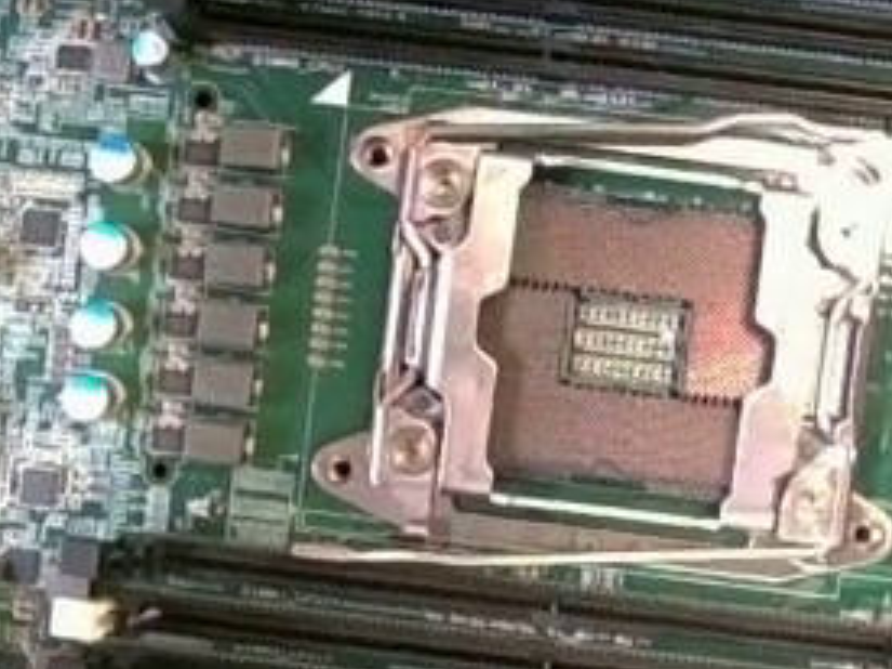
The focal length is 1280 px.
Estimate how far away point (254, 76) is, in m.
0.23
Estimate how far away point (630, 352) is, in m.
0.22
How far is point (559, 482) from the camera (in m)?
0.22
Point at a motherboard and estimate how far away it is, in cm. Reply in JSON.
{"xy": [692, 326], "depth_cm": 22.1}
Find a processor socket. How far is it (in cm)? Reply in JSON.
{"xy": [627, 310], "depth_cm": 22.2}
